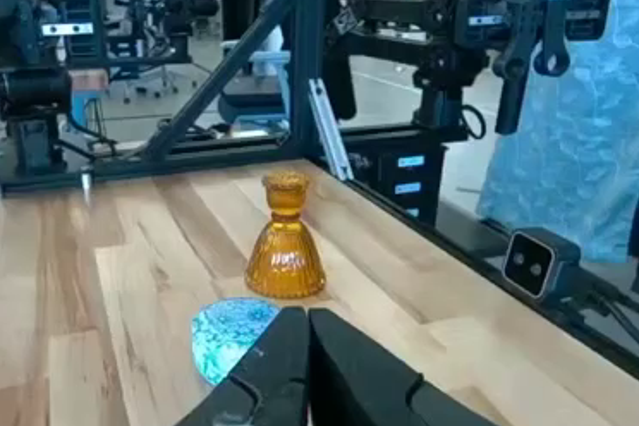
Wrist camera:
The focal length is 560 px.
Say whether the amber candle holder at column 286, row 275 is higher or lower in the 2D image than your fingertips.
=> Higher
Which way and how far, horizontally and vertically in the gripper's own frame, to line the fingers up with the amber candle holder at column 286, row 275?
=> 0.5 in right; 4.9 in down
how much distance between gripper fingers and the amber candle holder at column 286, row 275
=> Approx. 14.0 in
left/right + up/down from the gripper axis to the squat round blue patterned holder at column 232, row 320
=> 1.1 in left; 4.4 in down
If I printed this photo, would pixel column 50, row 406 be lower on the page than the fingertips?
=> Yes
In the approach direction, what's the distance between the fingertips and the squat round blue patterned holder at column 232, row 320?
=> Approx. 8.8 in
